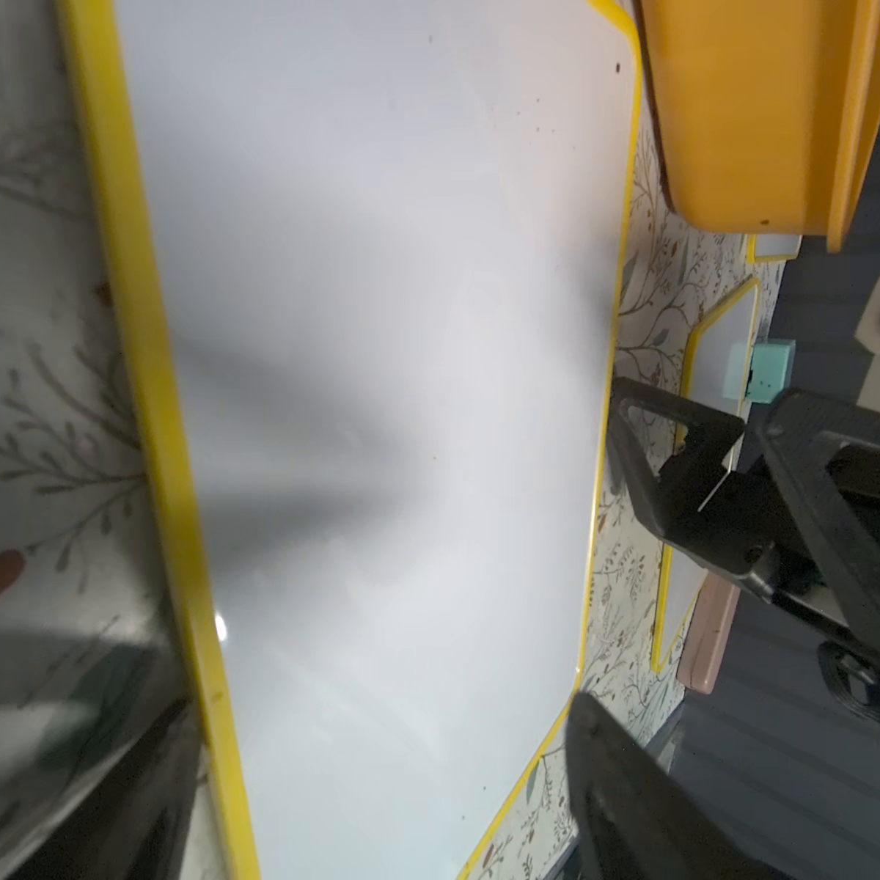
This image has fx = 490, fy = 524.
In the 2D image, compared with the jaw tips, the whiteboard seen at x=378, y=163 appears higher.
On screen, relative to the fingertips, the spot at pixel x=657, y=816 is lower.
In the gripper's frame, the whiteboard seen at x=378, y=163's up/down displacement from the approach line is 9.0 cm up.
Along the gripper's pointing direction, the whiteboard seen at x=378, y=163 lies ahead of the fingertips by 6.0 cm.
